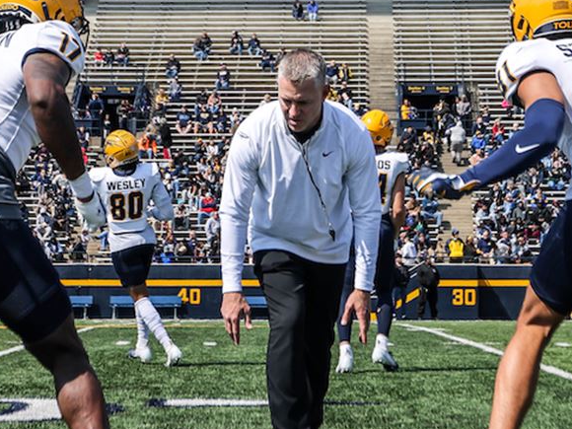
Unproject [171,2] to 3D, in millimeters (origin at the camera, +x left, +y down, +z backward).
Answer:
(4111, -7589, -38185)

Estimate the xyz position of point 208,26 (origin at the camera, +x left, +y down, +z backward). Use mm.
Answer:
(2676, -6512, -36905)

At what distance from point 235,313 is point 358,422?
1.63m

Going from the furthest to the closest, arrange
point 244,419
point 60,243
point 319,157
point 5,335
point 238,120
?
1. point 238,120
2. point 60,243
3. point 5,335
4. point 244,419
5. point 319,157

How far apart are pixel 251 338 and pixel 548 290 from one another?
8.68 m

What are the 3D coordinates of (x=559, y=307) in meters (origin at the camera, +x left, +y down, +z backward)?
(-0.98, 0.33, -3.86)

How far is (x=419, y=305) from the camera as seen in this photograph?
21.6 meters

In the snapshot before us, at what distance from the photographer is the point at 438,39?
3602 centimetres

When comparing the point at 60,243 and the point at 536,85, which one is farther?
the point at 60,243

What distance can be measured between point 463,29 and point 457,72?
3.37 meters

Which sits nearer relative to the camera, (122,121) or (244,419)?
(244,419)

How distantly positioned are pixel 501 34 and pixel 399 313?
1723cm

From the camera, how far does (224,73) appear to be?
33395mm

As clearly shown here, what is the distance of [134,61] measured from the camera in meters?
34.5

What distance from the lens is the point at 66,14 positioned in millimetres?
4061

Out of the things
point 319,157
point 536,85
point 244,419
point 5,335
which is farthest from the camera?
point 5,335

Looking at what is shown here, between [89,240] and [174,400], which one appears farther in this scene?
[89,240]

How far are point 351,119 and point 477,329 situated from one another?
11.7 m

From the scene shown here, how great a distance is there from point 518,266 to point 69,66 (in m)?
19.8

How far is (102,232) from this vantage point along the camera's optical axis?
81.2 feet

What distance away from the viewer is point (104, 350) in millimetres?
10793

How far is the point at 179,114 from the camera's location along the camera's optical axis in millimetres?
31300

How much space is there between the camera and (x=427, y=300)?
2181 cm
